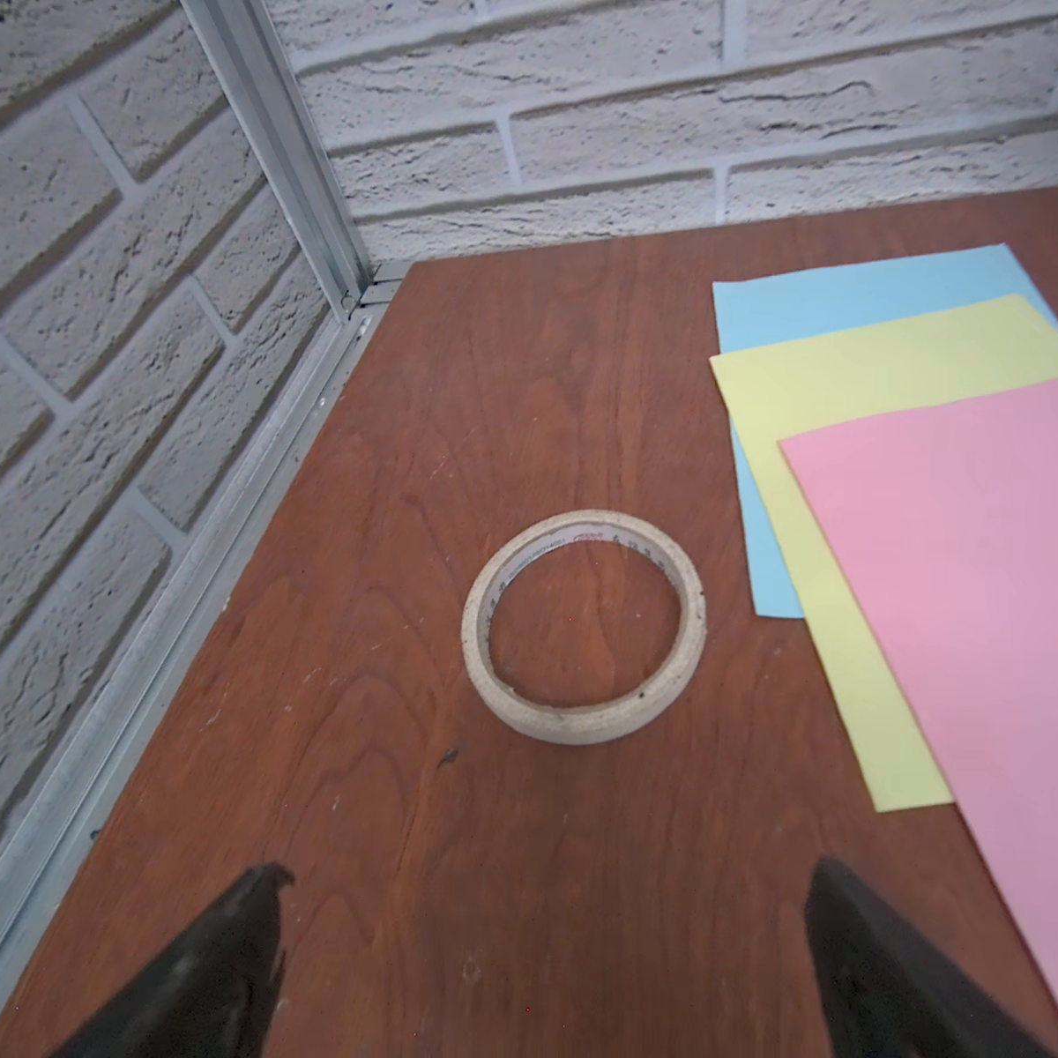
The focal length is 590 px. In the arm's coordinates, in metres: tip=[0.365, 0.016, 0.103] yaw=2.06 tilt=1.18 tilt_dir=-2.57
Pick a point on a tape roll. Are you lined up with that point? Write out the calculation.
Tape roll: pixel (585, 625)
Where the gripper would land if lowered vertically: (620, 969)
Offset right in the picture ~ -0.005 m
Offset up in the picture ~ 0.106 m
Picture right, in the arm's axes = (cos(yaw), sin(yaw)) = (cos(2.06), sin(2.06)) = (-0.470, 0.883)
Picture up, in the arm's axes = (-sin(yaw), cos(yaw)) = (-0.883, -0.470)
Move = offset right * picture right + offset up * picture up = -0.005 * (-0.470, 0.883) + 0.106 * (-0.883, -0.470) = (-0.091, -0.054) m
Target = tip + move = (0.365, 0.016) + (-0.091, -0.054) = (0.274, -0.038) m
Length of the move = sqrt((-0.091)**2 + (-0.054)**2) = 0.106 m
Lined up (within 0.02 m)? 0.106 >= 0.02, so no
